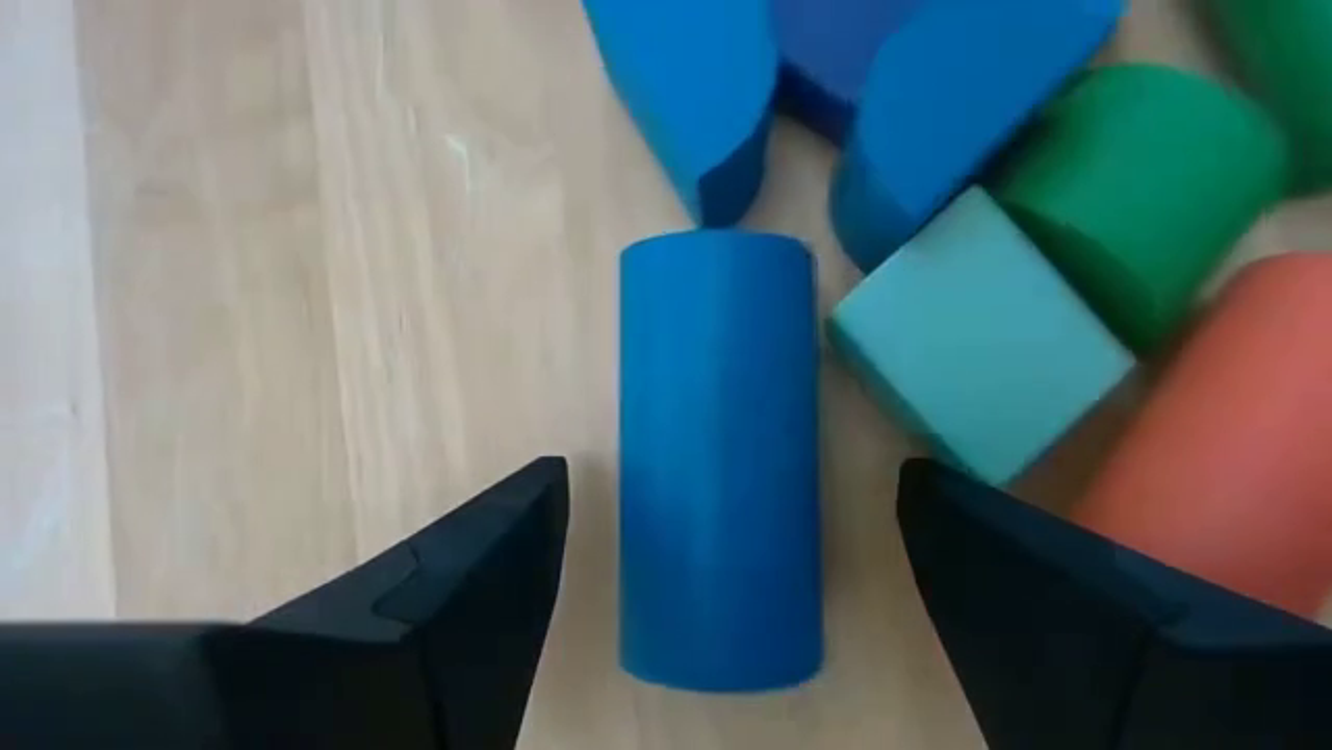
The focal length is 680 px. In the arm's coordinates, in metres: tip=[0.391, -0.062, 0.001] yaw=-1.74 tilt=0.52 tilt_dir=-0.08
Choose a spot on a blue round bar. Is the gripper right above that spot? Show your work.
Blue round bar: pixel (716, 480)
Spot straight below the gripper: (733, 499)
Error right in the picture ≈ -0.002 m
Error up in the picture ≈ 0.003 m
Picture right, in the arm's axes = (cos(yaw), sin(yaw)) = (cos(-1.74), sin(-1.74)) = (-0.168, -0.986)
Picture up, in the arm's axes = (-sin(yaw), cos(yaw)) = (0.986, -0.168)
Move = error right × picture right + error up × picture up = -0.002 × (-0.168, -0.986) + 0.003 × (0.986, -0.168) = (0.003, 0.001) m
Target = tip + move = (0.391, -0.062) + (0.003, 0.001) = (0.394, -0.061) m
Distance to move = √(0.003² + 0.001²) = 0.003 m
Lined up (within 0.02 m)? 0.003 < 0.02, so yes
